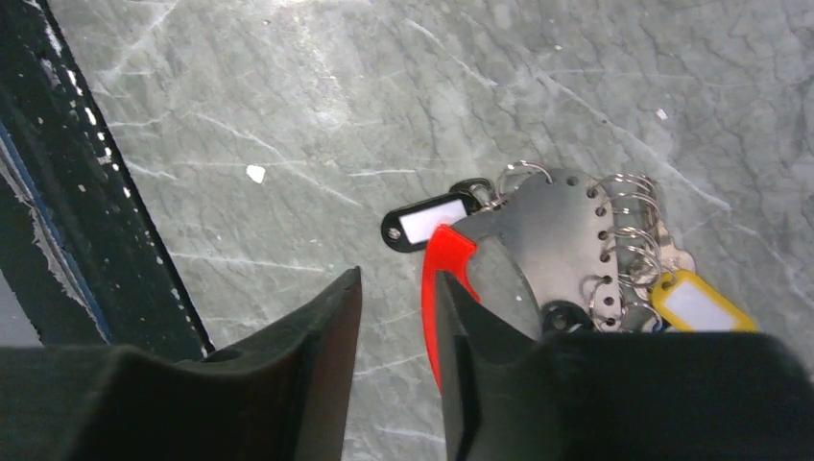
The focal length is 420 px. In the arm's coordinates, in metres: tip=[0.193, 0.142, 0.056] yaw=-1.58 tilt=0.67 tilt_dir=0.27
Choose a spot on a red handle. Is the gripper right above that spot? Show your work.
Red handle: at (450, 249)
Spot straight below the gripper: (423, 248)
Gap right in the image ~ 0.013 m
Gap up in the image ~ 0.000 m
Image right, in the arm's axes = (cos(yaw), sin(yaw)) = (cos(-1.58), sin(-1.58)) = (-0.009, -1.000)
Image up, in the arm's axes = (-sin(yaw), cos(yaw)) = (1.000, -0.009)
Move = gap right * image right + gap up * image up = 0.013 * (-0.009, -1.000) + 0.000 * (1.000, -0.009) = (0.000, -0.013) m
Goal = tip + move = (0.193, 0.142) + (0.000, -0.013) = (0.193, 0.129) m
Distance to move = sqrt(0.000**2 + (-0.013)**2) = 0.013 m
Lined up (within 0.02 m)? 0.013 < 0.02, so yes
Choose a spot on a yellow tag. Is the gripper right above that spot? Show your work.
Yellow tag: at (687, 303)
Spot straight below the gripper: (423, 248)
Gap right in the image ~ 0.113 m
Gap up in the image ~ -0.019 m
Image right, in the arm's axes = (cos(yaw), sin(yaw)) = (cos(-1.58), sin(-1.58)) = (-0.009, -1.000)
Image up, in the arm's axes = (-sin(yaw), cos(yaw)) = (1.000, -0.009)
Move = gap right * image right + gap up * image up = 0.113 * (-0.009, -1.000) + (-0.019) * (1.000, -0.009) = (-0.020, -0.113) m
Goal = tip + move = (0.193, 0.142) + (-0.020, -0.113) = (0.173, 0.029) m
Distance to move = sqrt((-0.020)**2 + (-0.113)**2) = 0.115 m
Lined up (within 0.02 m)? 0.115 >= 0.02, so no
